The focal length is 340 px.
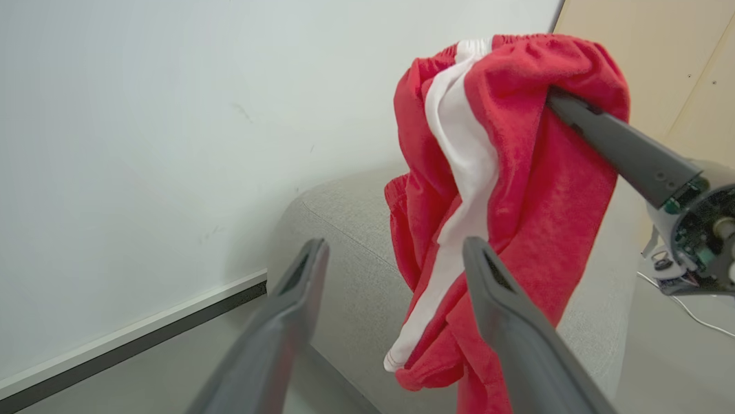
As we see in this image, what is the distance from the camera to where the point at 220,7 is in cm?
49.9

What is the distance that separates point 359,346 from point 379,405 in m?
0.095

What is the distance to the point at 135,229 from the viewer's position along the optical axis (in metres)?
0.539

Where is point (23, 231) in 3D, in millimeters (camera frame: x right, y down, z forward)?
(-436, 31, 431)

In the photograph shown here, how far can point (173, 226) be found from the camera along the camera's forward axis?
23.03 inches

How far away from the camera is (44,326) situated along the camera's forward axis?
49.3cm

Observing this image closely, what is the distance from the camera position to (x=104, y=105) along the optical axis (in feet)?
1.461

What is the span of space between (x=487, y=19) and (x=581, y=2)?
0.449 metres

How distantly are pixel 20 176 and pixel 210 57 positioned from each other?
0.283 m

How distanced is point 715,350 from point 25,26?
1698mm

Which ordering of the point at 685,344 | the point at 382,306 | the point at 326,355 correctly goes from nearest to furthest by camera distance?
the point at 382,306, the point at 326,355, the point at 685,344

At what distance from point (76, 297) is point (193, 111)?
1.095 feet

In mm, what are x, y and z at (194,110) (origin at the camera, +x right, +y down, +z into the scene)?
(-264, -148, 532)

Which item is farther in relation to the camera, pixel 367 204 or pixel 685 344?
pixel 685 344

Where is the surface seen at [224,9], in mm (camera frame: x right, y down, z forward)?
(-207, -286, 502)

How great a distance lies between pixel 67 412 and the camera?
529 millimetres

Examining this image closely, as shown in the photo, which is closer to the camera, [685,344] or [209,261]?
[209,261]

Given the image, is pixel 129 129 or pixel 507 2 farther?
pixel 507 2

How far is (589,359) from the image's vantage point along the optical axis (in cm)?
37.2

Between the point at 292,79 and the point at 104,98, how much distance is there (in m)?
0.295

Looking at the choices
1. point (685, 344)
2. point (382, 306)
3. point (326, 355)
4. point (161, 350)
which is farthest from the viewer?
point (685, 344)

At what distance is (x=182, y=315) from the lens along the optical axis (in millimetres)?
668

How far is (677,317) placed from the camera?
1066 millimetres
